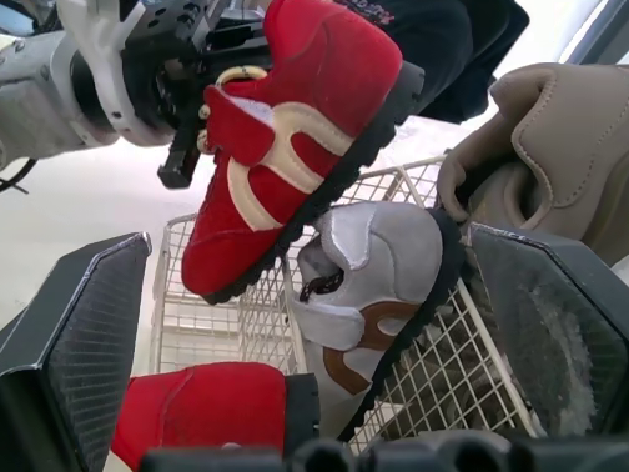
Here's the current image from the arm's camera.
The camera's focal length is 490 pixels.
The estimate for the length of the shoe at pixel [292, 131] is 5.3 inches.
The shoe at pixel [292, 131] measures 2.7 inches across.
